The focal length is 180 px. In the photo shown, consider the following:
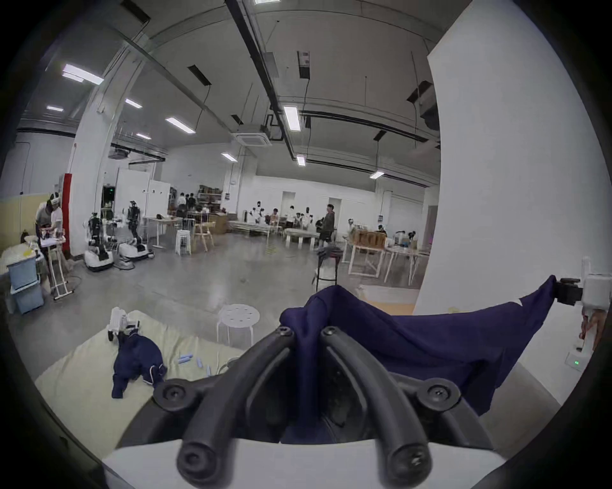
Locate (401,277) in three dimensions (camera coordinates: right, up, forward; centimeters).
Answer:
(243.7, -82.3, 420.7)

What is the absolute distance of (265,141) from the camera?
4778 mm

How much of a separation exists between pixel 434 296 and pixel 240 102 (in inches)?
289.33

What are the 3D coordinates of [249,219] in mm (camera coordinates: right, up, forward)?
(-2187, 990, 6725)

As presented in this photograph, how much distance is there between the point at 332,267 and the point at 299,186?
15.527 ft

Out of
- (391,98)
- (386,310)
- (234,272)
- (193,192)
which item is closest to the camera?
(386,310)

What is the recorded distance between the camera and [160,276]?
2.303m

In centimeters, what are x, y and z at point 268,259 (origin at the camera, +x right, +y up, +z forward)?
(-92.5, -33.8, 434.5)

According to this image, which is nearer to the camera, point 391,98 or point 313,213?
point 391,98

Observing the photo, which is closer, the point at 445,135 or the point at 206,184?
the point at 445,135

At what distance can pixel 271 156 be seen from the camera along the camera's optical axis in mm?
6902

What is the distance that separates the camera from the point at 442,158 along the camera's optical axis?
1010 millimetres

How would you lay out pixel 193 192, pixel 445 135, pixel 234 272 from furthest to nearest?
pixel 193 192 > pixel 234 272 > pixel 445 135

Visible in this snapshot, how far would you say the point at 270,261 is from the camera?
4.199 m

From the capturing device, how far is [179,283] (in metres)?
2.310

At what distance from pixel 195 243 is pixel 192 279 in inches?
71.02

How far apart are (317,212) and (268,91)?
462.4cm

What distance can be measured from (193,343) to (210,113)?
21.538ft

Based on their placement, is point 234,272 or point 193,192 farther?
point 193,192

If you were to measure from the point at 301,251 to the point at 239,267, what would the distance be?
250.0cm

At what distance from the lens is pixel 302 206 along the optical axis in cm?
678.4

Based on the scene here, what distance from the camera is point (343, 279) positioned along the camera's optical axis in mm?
3602

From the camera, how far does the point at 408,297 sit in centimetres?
298.3
